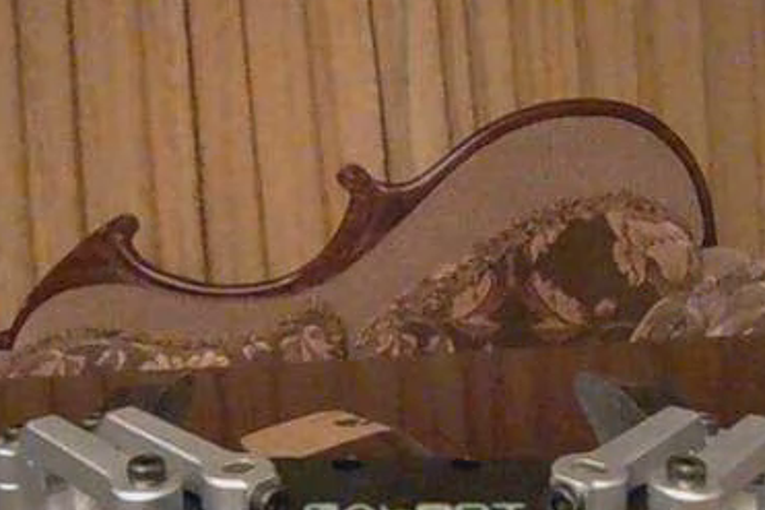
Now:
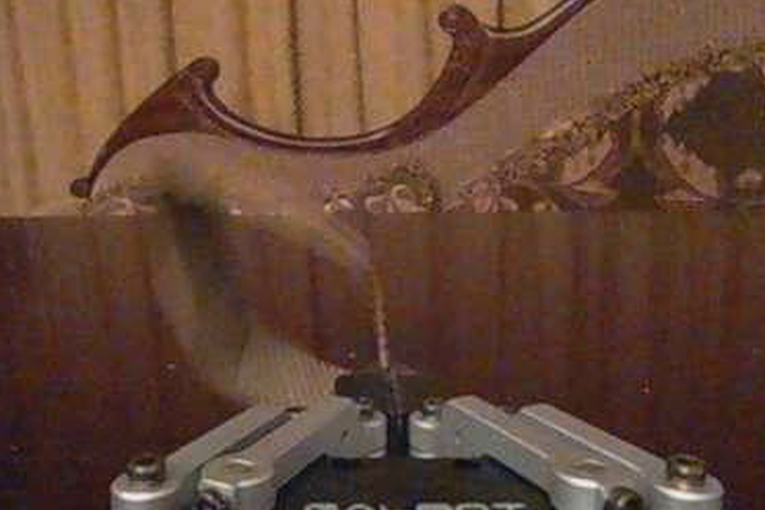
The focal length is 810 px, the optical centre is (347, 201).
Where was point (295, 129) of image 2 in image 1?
[205, 277]
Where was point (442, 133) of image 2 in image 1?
[344, 277]
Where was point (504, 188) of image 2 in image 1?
[403, 325]
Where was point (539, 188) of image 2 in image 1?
[433, 324]
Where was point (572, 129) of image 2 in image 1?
[457, 270]
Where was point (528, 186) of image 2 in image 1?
[424, 322]
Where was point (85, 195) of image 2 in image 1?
[7, 347]
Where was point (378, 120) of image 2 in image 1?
[283, 267]
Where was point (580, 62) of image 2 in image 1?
[460, 212]
